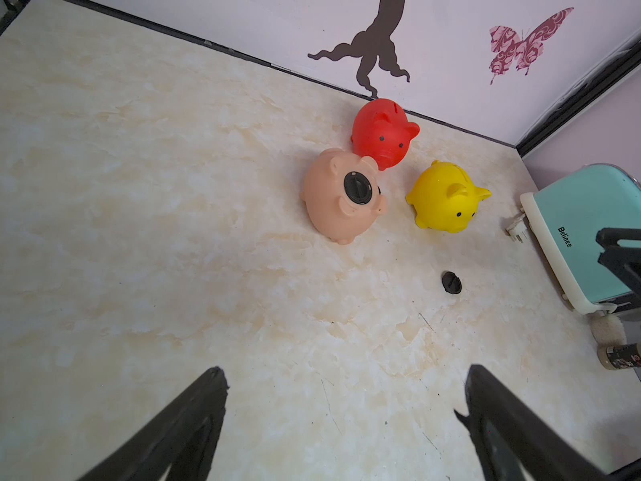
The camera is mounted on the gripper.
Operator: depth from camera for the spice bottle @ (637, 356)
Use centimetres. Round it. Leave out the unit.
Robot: 44
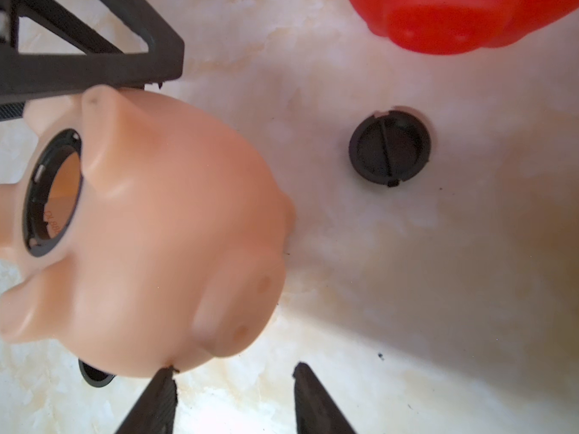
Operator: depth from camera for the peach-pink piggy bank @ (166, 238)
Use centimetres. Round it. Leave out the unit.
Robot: 8
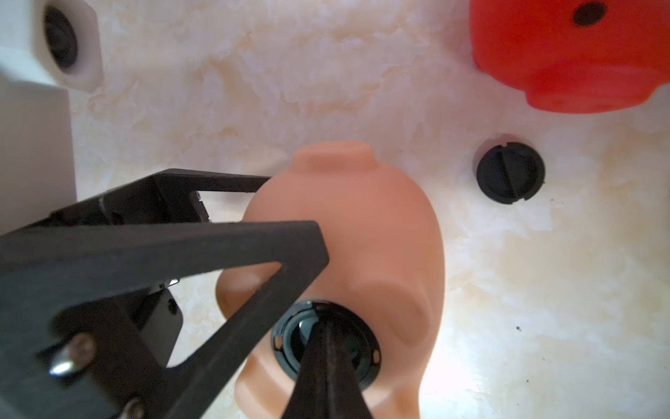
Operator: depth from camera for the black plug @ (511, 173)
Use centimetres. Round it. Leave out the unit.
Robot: 15
